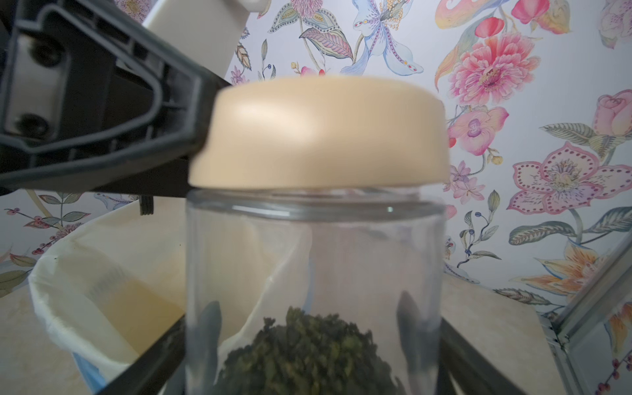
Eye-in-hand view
Q: what is distance of point (449,284) to the camera
A) 586 millimeters
B) 307 millimeters
A: A
Q: Is point (453,371) nearer than 130 millimeters to the camera or not?
A) No
B) Yes
A: B
Q: camera to point (571,275) distance pls
A) 262 millimeters
B) 489 millimeters
A: B
Q: What's the camera's distance to point (434,363)?
A) 31 millimeters
B) 312 millimeters
C) 67 millimeters
D) 144 millimeters
A: C
Q: Which object has the greater depth, point (535,303) or point (540,197)?
A) point (540,197)
B) point (535,303)
A: B
Q: Need depth of point (508,223) from the camera.
A) 1109 millimeters
B) 510 millimeters
A: B
